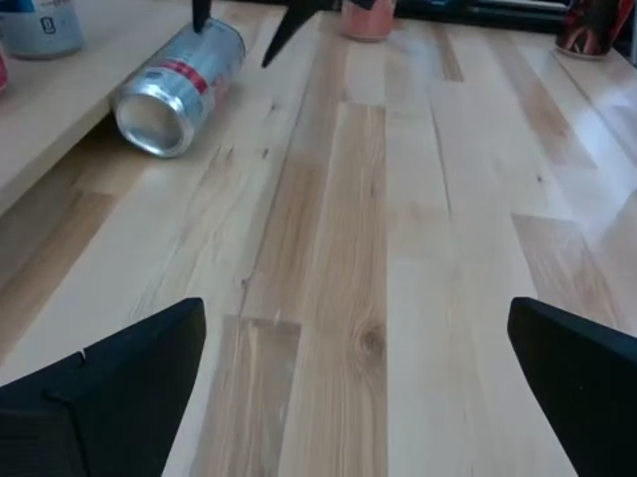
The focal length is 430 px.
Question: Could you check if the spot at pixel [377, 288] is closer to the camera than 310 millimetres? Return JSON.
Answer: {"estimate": true}

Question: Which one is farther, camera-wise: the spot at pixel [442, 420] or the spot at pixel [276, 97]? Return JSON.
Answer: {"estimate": "spot at pixel [276, 97]"}

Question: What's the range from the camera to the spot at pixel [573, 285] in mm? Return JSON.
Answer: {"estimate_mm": 250}

